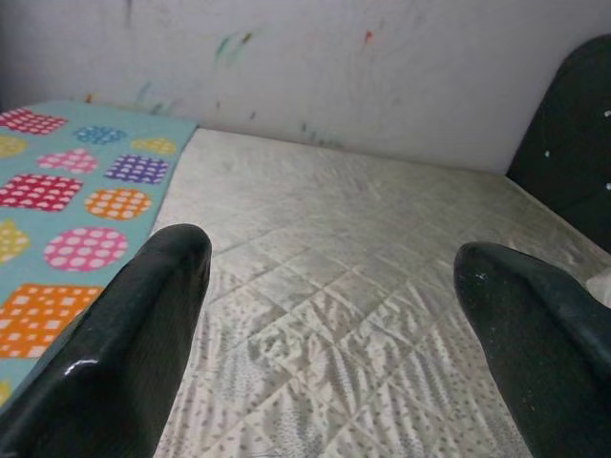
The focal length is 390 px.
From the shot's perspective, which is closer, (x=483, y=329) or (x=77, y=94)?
(x=483, y=329)

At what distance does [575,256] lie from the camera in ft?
3.378

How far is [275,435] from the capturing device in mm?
446

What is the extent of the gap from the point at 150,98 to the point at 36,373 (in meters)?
1.296

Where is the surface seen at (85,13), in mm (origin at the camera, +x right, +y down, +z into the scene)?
(-614, -598, 1057)

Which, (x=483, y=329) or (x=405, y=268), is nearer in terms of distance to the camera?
(x=483, y=329)

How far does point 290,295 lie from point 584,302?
603 mm

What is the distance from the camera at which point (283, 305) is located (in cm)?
63.1

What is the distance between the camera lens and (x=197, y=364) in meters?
0.503

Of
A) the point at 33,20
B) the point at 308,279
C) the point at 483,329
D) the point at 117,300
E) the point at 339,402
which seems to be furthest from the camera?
the point at 33,20

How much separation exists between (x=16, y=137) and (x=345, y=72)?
90.8 centimetres

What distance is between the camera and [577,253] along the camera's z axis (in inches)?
41.32

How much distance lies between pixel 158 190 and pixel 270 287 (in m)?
0.375

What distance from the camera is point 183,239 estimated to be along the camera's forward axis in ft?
0.297

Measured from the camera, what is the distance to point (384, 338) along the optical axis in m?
0.617

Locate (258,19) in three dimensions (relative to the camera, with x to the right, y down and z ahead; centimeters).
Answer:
(-14.9, -62.0, 112.5)

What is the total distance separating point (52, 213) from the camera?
702 millimetres

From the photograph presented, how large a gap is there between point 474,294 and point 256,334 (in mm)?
508

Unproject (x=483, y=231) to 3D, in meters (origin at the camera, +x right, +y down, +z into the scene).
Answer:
(0.465, 0.000, 1.034)

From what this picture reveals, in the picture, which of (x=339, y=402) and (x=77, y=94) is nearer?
(x=339, y=402)

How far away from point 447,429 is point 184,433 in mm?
325

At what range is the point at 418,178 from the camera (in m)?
1.266

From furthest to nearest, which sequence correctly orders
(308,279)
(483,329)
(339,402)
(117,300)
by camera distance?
(308,279), (339,402), (483,329), (117,300)
